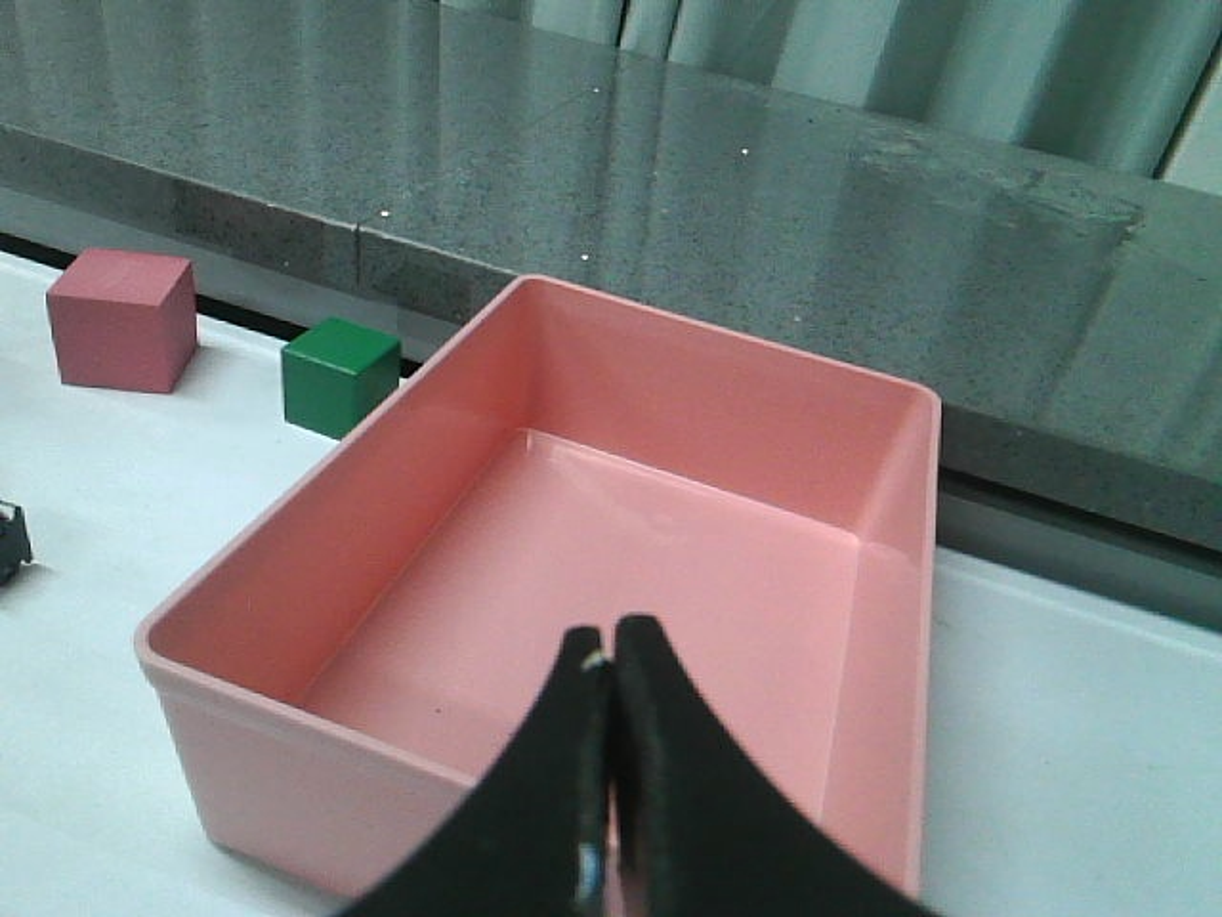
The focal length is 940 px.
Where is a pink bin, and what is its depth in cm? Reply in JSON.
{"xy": [600, 457], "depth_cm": 56.6}
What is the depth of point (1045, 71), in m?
0.996
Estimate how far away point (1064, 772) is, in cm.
43.0
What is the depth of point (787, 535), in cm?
53.4
